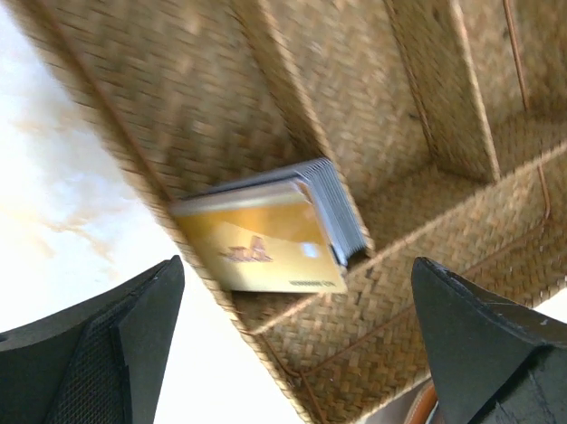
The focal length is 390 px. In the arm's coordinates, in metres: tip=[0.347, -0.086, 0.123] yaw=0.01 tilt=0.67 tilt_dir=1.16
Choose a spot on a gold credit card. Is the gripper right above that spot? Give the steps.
Gold credit card: at (259, 240)
Spot straight below the gripper: (271, 237)
Error right in the picture ≈ -0.004 m
Error up in the picture ≈ -0.003 m
Picture right, in the arm's axes = (cos(yaw), sin(yaw)) = (cos(0.01), sin(0.01)) = (1.000, 0.010)
Picture up, in the arm's axes = (-sin(yaw), cos(yaw)) = (-0.010, 1.000)
Move = error right × picture right + error up × picture up = -0.004 × (1.000, 0.010) + (-0.003) × (-0.010, 1.000) = (-0.004, -0.003) m
Goal = tip + move = (0.347, -0.086) + (-0.004, -0.003) = (0.343, -0.089) m
Distance to move = √((-0.004)² + (-0.003)²) = 0.005 m
Lined up (within 0.02 m)? 0.005 < 0.02, so yes
